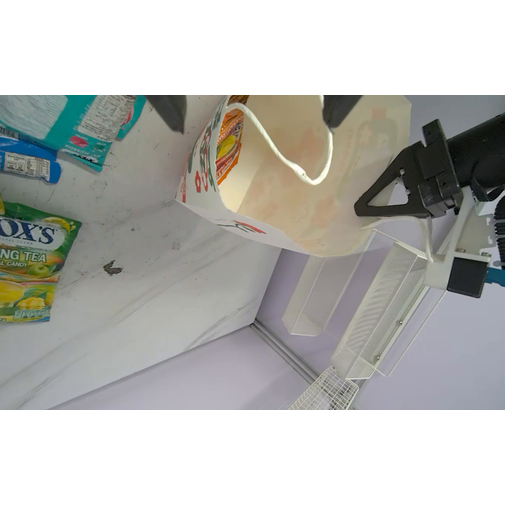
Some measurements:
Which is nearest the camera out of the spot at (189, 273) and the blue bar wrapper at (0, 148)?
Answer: The blue bar wrapper at (0, 148).
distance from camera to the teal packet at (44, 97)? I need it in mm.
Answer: 260 millimeters.
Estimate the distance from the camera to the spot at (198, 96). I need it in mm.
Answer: 423 millimeters.
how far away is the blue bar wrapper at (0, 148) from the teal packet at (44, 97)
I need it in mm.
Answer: 76 millimeters.
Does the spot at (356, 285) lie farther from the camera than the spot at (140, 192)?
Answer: Yes.
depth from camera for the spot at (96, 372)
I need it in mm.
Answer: 517 millimeters.
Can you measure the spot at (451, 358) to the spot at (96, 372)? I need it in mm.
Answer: 796 millimeters.
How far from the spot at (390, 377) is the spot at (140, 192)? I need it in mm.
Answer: 736 millimeters.
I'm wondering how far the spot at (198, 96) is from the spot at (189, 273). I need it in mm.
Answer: 325 millimeters.
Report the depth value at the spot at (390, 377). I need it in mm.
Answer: 680 millimeters.
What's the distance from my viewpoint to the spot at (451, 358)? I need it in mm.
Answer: 595 millimeters.
